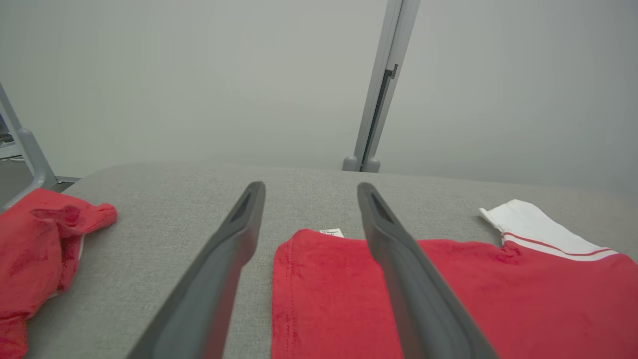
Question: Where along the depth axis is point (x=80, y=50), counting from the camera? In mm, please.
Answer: About 569 millimeters.

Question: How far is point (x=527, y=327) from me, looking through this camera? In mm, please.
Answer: About 210 millimeters.

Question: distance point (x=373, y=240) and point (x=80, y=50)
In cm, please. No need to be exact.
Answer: About 84 centimeters.

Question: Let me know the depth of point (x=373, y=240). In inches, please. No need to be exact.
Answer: About 3 inches.

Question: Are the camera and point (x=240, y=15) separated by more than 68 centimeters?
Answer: No.

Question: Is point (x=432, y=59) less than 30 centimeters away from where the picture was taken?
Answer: No.

